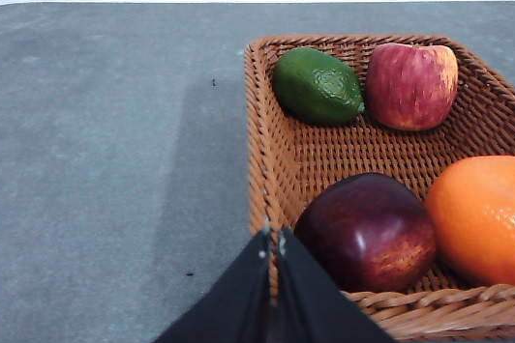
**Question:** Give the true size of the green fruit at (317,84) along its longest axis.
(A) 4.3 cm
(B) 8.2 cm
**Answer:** (B) 8.2 cm

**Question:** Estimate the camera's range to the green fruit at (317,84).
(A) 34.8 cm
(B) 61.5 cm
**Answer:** (A) 34.8 cm

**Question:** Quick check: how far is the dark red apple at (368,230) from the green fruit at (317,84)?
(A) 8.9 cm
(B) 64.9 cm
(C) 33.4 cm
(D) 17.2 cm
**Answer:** (D) 17.2 cm

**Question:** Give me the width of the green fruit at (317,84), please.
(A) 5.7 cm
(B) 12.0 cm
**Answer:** (A) 5.7 cm

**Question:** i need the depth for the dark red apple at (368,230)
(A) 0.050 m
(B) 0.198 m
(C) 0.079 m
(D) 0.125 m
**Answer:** (B) 0.198 m

